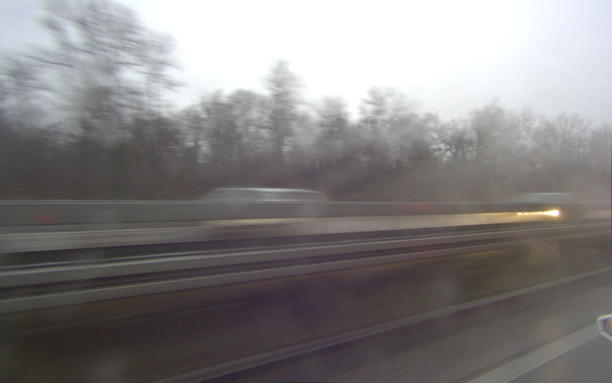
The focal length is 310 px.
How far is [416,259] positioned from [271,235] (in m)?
2.64

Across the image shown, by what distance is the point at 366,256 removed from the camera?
422 centimetres

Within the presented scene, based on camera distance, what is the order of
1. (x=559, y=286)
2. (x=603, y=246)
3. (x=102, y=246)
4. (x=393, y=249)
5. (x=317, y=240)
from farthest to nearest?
1. (x=603, y=246)
2. (x=559, y=286)
3. (x=393, y=249)
4. (x=317, y=240)
5. (x=102, y=246)

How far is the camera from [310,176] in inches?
1655

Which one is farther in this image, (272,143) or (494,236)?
(272,143)

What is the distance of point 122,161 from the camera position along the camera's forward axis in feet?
106

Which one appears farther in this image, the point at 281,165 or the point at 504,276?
the point at 281,165

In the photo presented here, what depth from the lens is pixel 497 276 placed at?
5.24 m

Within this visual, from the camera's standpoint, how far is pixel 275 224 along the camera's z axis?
3.99 metres

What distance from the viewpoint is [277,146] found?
37.5 meters

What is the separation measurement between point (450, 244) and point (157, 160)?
1547 inches

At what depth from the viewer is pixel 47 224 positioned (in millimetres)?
2698

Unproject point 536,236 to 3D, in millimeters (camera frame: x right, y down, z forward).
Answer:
(4888, 869, 6733)

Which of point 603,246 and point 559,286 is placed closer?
point 559,286

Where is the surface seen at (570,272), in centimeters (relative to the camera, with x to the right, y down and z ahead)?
(492, 141, 589)

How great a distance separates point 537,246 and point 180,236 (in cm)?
825

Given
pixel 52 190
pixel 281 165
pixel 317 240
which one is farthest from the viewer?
pixel 281 165

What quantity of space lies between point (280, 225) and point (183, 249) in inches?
45.4

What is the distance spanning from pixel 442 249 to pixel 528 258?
3249mm

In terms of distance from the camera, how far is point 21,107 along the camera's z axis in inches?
1539

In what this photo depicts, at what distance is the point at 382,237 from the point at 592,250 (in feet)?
20.5

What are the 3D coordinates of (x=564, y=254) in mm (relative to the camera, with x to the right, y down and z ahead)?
(5215, 1194, 6393)

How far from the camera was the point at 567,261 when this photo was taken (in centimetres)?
631
